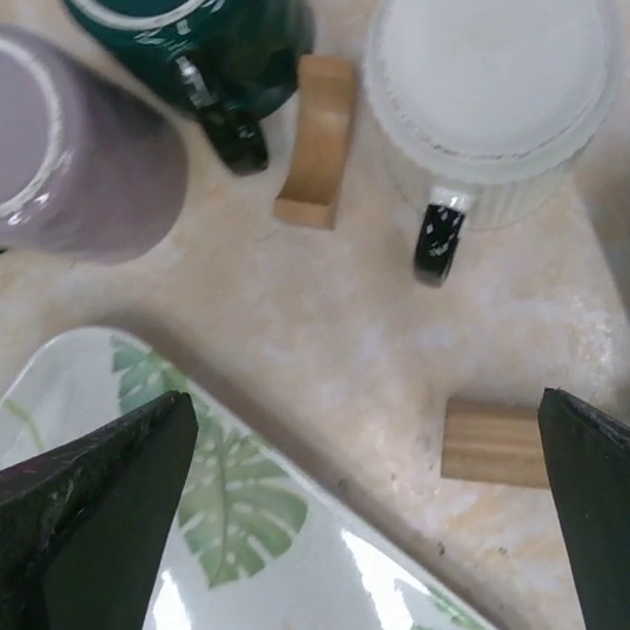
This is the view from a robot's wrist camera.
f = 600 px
Suppose the frame gets spun around a half turn. Would the wooden block seen at (492,448) then be to the right or left of the mug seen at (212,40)?
Left
Say someone nudges the mug straight away from the middle of the picture. Would it slide left or right?
Left
In a top-to-bottom list of what's in the photo, would the mug be placed after the wooden block seen at (492,448)?
No
Which of left or right would make the claim 'the wooden block seen at (492,448) isn't on the gripper's ___' a lie, judging by the camera view?
Right
